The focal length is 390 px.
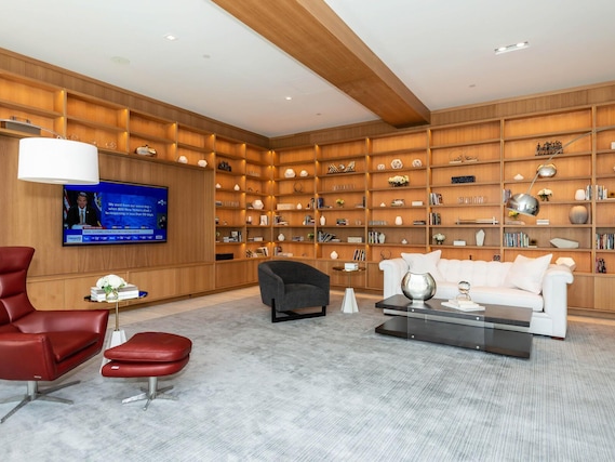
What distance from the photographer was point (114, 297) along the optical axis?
10.7 feet

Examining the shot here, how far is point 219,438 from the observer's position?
7.43 ft

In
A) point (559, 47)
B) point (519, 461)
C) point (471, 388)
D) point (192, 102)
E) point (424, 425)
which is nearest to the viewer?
point (519, 461)

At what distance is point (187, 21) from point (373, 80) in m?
2.23

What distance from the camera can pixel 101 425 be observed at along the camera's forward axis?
239cm

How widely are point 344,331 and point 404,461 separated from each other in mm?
2596

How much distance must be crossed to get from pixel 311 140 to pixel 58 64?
481 centimetres

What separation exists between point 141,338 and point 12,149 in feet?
11.7

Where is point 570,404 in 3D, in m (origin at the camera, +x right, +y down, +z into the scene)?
(1.81, 1.20, 2.79)

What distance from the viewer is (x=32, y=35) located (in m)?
4.12

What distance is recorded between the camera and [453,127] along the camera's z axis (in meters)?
6.93

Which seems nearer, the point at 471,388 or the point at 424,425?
the point at 424,425

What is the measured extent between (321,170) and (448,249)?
3054 millimetres

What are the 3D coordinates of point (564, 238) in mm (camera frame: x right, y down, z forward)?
(3940, 115, 6185)

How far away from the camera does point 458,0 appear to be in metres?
3.58

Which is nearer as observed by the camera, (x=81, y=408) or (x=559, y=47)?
(x=81, y=408)

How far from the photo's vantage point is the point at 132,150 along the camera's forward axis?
6129 mm

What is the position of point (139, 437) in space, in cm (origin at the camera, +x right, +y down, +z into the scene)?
(-98, 120, 226)

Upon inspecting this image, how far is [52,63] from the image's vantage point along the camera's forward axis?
191 inches

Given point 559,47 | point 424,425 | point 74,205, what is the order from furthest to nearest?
point 74,205 > point 559,47 > point 424,425

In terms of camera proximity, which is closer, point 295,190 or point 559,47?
point 559,47

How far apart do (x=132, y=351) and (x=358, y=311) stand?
3.75m

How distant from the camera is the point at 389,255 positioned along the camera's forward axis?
766 cm
